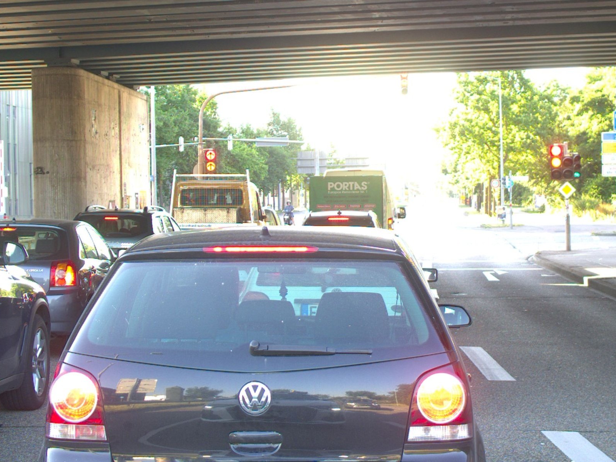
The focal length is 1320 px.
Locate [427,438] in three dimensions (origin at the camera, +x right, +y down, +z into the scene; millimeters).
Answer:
(397, 685, 4387)

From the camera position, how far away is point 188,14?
23.9m

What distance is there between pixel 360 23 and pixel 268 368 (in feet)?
71.3

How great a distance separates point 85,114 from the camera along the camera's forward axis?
30.2 metres

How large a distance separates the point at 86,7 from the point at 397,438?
763 inches

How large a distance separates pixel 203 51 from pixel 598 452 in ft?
74.0

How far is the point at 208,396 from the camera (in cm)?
438

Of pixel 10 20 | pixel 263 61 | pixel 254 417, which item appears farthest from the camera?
pixel 263 61

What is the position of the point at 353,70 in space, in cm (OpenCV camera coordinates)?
(123, -428, 3544)

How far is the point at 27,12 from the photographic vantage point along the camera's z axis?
2325 cm

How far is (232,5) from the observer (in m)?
23.0

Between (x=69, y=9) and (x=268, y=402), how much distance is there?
19.3 meters

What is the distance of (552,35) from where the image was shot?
28.3 metres

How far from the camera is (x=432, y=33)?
2906 cm

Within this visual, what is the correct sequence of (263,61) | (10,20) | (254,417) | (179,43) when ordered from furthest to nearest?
(263,61), (179,43), (10,20), (254,417)

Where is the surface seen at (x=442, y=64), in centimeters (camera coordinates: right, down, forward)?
(345, -424, 3382)

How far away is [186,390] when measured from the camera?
4.35 meters

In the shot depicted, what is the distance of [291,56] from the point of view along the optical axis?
104 ft

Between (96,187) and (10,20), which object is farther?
(96,187)

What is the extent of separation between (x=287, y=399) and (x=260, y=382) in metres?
0.11

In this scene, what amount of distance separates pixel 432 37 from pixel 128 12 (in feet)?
26.8

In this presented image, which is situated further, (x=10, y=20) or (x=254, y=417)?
(x=10, y=20)
